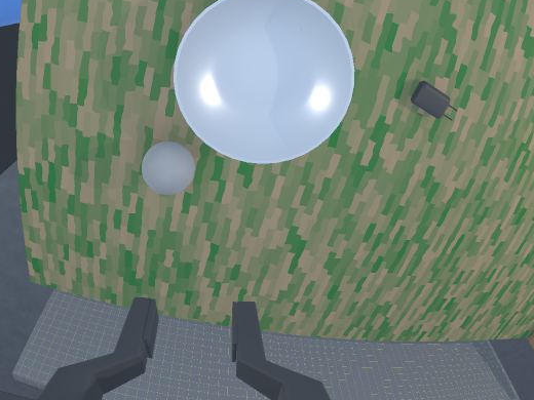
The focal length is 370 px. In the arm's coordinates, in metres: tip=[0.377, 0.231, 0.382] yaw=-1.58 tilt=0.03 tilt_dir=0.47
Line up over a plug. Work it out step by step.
Plug: at (430, 100)
Going straight down, the gripper lands at: (223, 90)
Gap right in the image ≈ 0.227 m
Gap up in the image ≈ 0.006 m (as if seen from straight overhead; perspective puts the point's pixel below the landing spot)
Image right, in the arm's axes = (cos(yaw), sin(yaw)) = (cos(-1.58), sin(-1.58)) = (-0.009, -1.000)
Image up, in the arm's axes = (-sin(yaw), cos(yaw)) = (1.000, -0.009)
Move = gap right × image right + gap up × image up = 0.227 × (-0.009, -1.000) + 0.006 × (1.000, -0.009) = (0.004, -0.227) m
Target = tip + move = (0.377, 0.231) + (0.004, -0.227) = (0.381, 0.004) m
Distance to move = √(0.004² + (-0.227)²) = 0.227 m
Lined up to begin with (within 0.02 m)? 0.227 ≥ 0.02, so no
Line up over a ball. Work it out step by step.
Ball: at (167, 167)
Going straight down, the gripper lands at: (223, 90)
Gap right in the image ≈ -0.052 m
Gap up in the image ≈ -0.066 m
Image right, in the arm's axes = (cos(yaw), sin(yaw)) = (cos(-1.58), sin(-1.58)) = (-0.009, -1.000)
Image up, in the arm's axes = (-sin(yaw), cos(yaw)) = (1.000, -0.009)
Move = gap right × image right + gap up × image up = -0.052 × (-0.009, -1.000) + (-0.066) × (1.000, -0.009) = (-0.066, 0.053) m
Target = tip + move = (0.377, 0.231) + (-0.066, 0.053) = (0.311, 0.284) m
Distance to move = √((-0.066)² + 0.053²) = 0.085 m
Lined up to begin with (within 0.02 m)? 0.085 ≥ 0.02, so no
